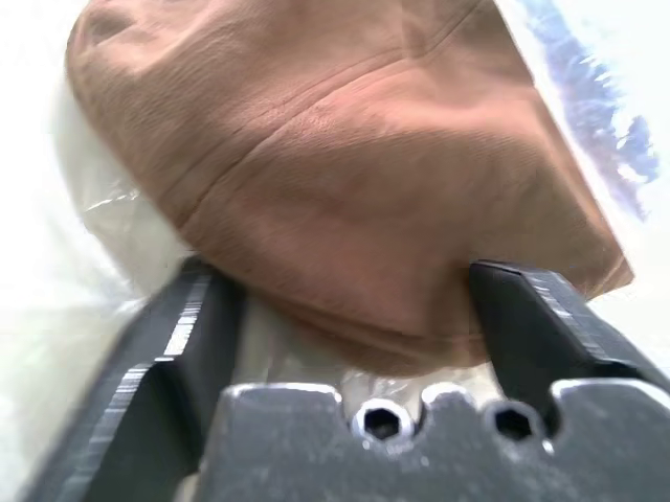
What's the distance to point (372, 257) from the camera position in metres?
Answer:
About 0.091 m
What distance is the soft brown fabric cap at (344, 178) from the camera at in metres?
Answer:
About 0.082 m
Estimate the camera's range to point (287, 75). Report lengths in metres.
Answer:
About 0.085 m
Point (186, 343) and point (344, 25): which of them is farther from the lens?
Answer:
Point (344, 25)
